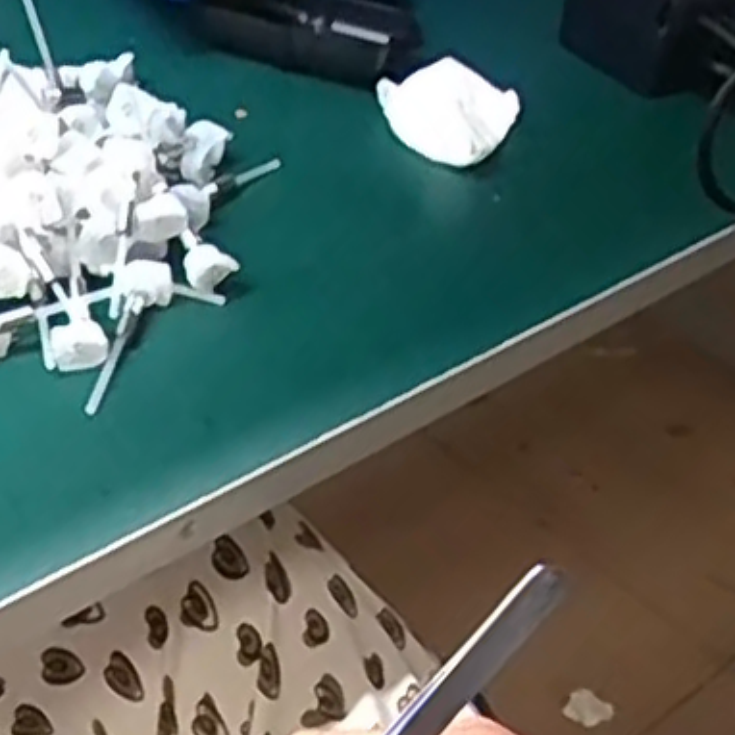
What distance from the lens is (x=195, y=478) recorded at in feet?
1.16

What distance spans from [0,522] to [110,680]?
131 mm

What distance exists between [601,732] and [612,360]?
1.699 feet

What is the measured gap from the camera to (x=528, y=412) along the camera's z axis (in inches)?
58.56

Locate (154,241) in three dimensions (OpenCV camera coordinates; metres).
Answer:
(-0.080, -0.047, 0.425)

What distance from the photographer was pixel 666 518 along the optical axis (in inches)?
51.39

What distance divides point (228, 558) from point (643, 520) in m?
0.93

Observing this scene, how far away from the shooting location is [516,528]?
1285 millimetres

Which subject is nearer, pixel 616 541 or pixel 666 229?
pixel 666 229

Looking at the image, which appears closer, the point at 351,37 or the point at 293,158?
the point at 293,158

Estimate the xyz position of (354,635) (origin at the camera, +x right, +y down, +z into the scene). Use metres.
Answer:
(-0.005, 0.109, 0.456)

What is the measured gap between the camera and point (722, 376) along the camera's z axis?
1368mm

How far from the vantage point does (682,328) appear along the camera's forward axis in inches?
54.76

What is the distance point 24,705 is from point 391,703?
0.484 feet

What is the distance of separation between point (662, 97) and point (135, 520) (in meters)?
0.36

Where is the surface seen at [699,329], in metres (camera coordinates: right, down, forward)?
(0.389, -0.043, 1.369)

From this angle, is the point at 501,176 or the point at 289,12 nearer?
the point at 501,176

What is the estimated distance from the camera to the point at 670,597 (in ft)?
4.04

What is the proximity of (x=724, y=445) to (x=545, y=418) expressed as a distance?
0.762 feet

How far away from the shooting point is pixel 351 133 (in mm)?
542

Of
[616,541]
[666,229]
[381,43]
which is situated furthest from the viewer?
[616,541]

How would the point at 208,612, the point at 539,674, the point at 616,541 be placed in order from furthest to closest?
the point at 616,541, the point at 539,674, the point at 208,612

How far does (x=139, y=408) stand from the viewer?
0.38 m
